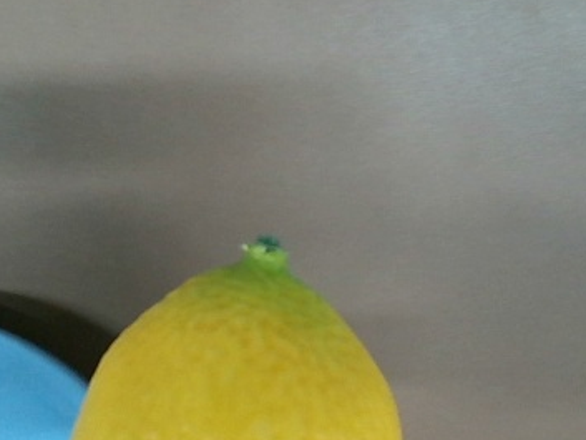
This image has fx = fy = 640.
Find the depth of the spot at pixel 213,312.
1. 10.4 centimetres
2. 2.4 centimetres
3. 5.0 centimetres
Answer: 1. 10.4 centimetres
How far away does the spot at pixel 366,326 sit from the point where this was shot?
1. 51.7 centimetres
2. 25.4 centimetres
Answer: 2. 25.4 centimetres
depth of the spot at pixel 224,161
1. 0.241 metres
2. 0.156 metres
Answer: 1. 0.241 metres
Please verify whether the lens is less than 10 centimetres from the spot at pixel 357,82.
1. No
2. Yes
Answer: 1. No
